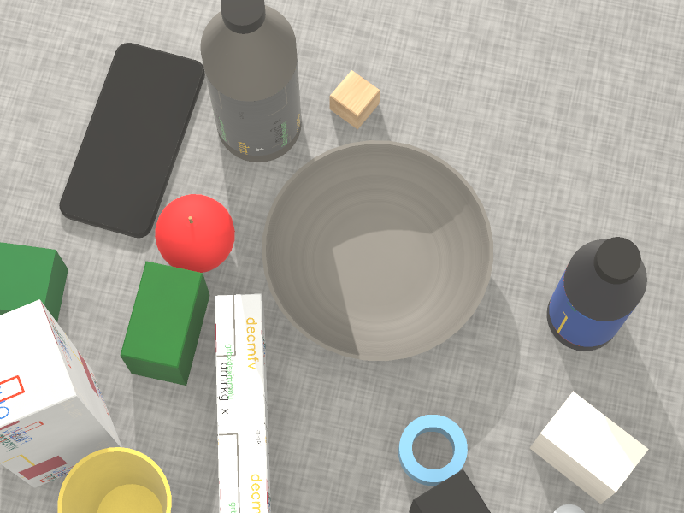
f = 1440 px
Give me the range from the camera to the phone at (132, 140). 45.6 inches.
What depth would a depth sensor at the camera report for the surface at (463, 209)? 44.2 inches.
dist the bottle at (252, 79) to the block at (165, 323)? 7.5 inches.
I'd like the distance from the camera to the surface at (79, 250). 44.8 inches.
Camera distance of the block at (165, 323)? 41.6 inches.
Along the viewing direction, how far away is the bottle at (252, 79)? 40.1 inches.
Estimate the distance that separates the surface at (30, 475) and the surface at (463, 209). 15.1 inches.
